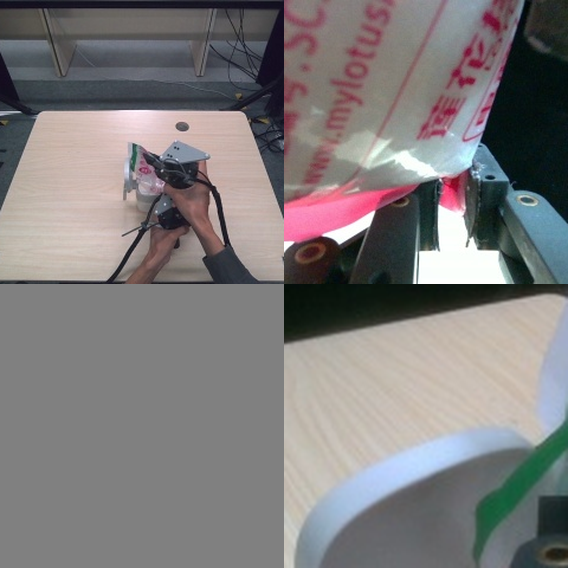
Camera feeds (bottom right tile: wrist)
Between the surface at (427, 352) and the surface at (412, 414), the distance is 94mm.
Between the surface at (339, 369) and the surface at (365, 357), the distance is 29mm.
Between the surface at (337, 347) and the surface at (561, 519), the distance is 457mm.
In the depth comparison of the surface at (561, 519) and the surface at (365, 357), the closer one is the surface at (561, 519).
The z-distance from the camera to the surface at (427, 352) is 520mm.
The image puts the surface at (339, 369) at a depth of 495mm.
